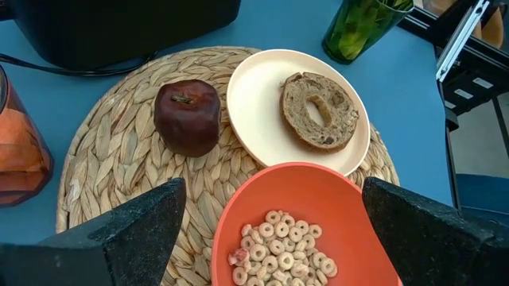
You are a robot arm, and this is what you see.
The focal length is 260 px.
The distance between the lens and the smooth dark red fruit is twenty-one centimetres.
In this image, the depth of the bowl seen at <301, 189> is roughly twenty-four centimetres.
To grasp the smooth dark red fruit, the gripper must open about five centimetres.
